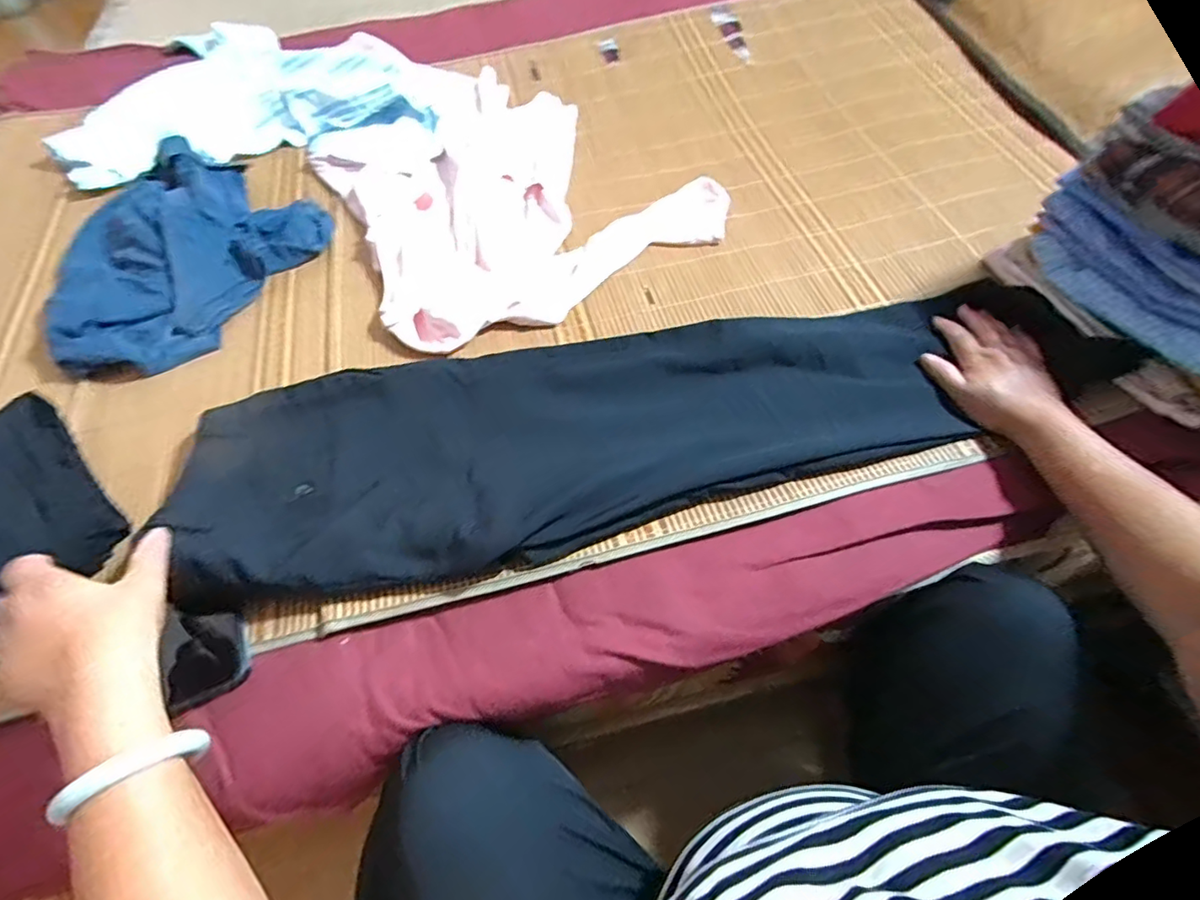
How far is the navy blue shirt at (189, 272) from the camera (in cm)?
70.0
